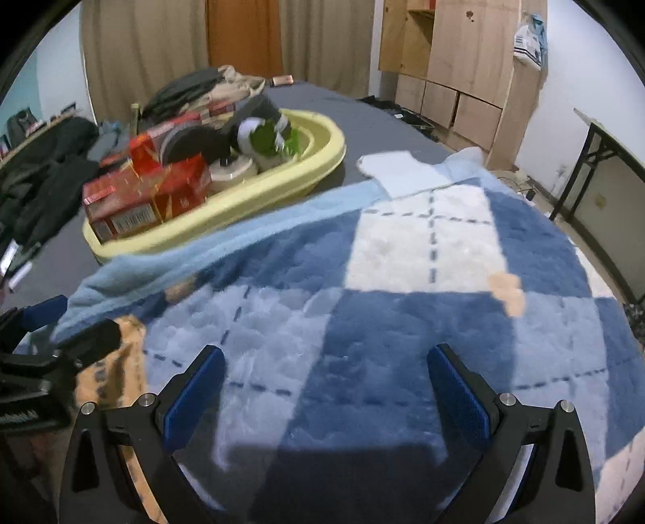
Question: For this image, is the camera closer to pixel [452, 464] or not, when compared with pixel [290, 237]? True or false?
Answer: true

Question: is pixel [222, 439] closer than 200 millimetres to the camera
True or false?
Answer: true

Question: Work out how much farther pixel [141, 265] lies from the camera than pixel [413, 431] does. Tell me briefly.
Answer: The gap is 48 millimetres.

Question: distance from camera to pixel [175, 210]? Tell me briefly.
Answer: It's 173 millimetres away.

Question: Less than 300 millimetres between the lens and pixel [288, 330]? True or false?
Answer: true

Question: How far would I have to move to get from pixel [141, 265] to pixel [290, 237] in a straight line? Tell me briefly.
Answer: Best guess: 111 millimetres.

